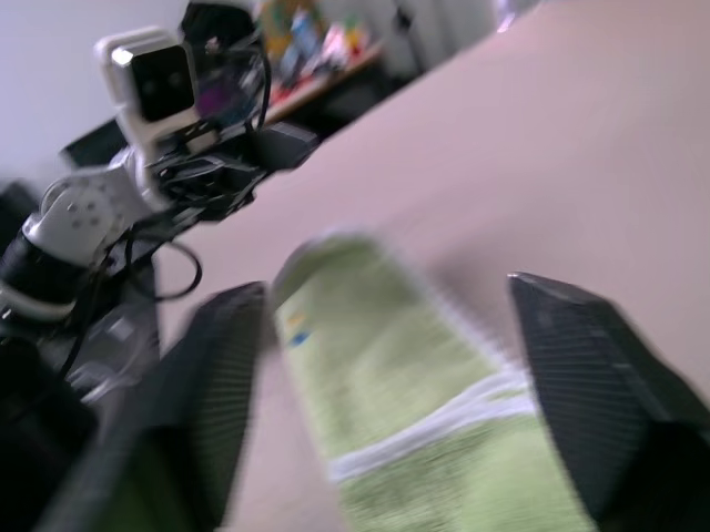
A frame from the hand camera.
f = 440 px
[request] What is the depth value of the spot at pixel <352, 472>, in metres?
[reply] 0.23 metres
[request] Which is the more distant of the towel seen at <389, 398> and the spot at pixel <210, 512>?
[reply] The towel seen at <389, 398>
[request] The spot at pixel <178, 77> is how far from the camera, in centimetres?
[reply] 26 centimetres
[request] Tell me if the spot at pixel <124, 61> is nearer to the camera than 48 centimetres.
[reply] Yes
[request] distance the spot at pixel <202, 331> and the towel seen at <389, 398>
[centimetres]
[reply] 20 centimetres
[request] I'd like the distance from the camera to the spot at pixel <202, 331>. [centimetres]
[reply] 7 centimetres
